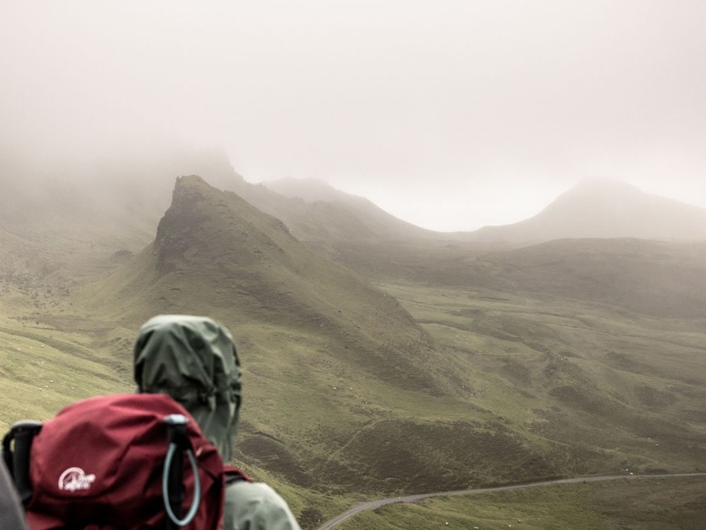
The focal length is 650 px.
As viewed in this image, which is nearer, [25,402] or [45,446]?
[45,446]

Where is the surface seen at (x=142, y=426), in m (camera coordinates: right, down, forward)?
(-1.38, 1.06, 4.09)

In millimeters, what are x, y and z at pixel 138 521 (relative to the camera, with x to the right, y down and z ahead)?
(-1396, 1663, 4039)

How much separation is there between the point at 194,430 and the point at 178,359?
1.45 m

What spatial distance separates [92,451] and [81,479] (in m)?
0.18

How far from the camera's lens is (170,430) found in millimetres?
4035

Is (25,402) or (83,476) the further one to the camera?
(25,402)

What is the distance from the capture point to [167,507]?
3.88 m

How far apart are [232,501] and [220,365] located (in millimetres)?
1362

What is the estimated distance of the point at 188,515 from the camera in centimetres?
397

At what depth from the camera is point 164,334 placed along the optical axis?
18.3 feet

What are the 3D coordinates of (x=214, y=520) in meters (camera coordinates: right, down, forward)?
(-0.96, 1.76, 4.34)

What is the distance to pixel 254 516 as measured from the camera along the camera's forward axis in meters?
4.71

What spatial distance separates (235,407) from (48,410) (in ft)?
243

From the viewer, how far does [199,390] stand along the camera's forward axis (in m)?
5.66

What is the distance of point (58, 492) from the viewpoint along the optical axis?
159 inches

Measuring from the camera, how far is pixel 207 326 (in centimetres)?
587

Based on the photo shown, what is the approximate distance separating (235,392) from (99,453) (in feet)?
6.79

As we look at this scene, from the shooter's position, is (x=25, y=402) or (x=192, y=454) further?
(x=25, y=402)

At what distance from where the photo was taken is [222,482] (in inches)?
173

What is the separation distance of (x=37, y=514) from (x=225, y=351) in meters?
2.19
